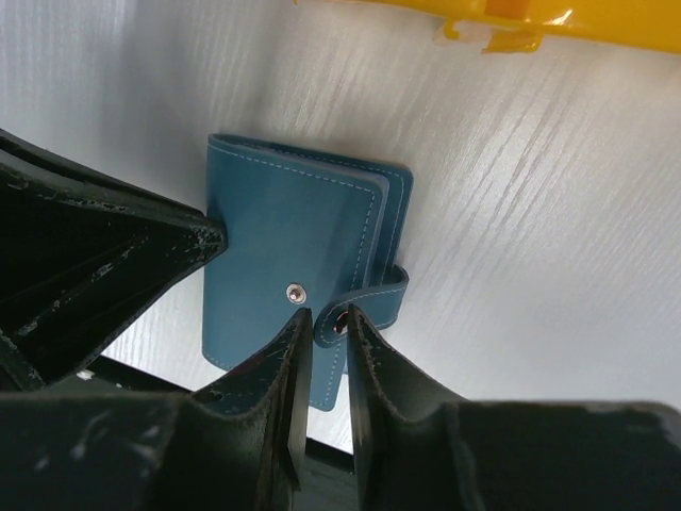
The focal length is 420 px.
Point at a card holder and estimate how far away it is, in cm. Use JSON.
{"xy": [313, 218], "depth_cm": 15.4}
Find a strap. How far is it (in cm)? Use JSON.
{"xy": [379, 302], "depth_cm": 16.7}
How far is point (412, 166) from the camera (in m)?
0.164
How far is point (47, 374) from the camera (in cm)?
12.1
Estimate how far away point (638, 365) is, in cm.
18.6
